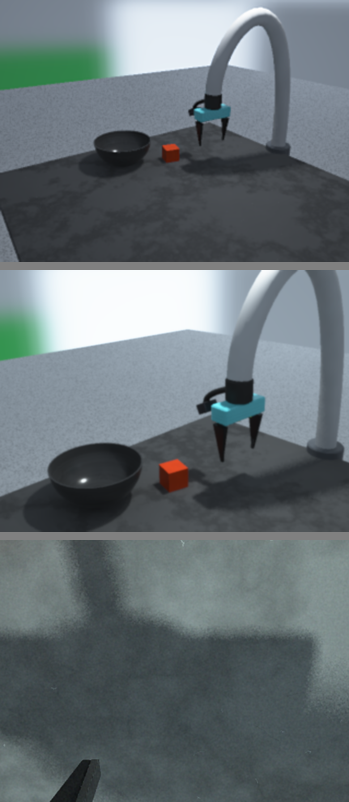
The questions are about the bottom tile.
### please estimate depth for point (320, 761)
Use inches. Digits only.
7.4

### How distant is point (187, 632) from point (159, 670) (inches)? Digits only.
0.9

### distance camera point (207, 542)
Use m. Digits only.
0.142

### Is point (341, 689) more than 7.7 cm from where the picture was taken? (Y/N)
Y

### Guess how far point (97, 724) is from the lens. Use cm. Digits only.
17.7

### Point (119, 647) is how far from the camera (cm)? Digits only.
16.0

